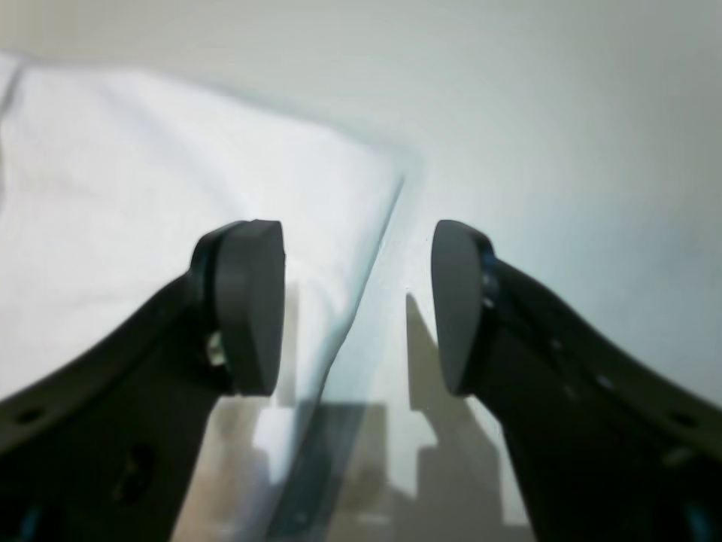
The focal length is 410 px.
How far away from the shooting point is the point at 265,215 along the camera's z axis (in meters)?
0.194

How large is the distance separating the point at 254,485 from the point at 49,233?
148 mm

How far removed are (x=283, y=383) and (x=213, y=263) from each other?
108mm

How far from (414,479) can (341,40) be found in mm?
207

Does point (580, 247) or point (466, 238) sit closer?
point (466, 238)

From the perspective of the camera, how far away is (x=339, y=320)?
18.5cm

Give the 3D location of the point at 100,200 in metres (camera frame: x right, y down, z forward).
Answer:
(-0.122, -0.033, 0.199)

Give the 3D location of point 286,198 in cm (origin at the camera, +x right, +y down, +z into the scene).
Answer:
(-3.4, -3.4, 19.5)

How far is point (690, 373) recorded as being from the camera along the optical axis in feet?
0.560

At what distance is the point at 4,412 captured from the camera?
0.182 feet

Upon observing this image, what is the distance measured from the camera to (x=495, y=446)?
172 millimetres

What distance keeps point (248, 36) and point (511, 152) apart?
0.467 feet

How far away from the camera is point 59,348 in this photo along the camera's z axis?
0.187 metres

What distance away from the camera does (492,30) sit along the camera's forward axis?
0.654 ft

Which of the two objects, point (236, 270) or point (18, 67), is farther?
point (18, 67)

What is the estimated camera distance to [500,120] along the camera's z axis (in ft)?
0.632

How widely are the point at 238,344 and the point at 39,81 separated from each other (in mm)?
214

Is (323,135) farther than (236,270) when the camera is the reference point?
Yes

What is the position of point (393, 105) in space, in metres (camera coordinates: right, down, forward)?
(0.016, -0.080, 0.198)

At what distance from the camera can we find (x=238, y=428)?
7.01 inches

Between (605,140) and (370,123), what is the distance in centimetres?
11.0
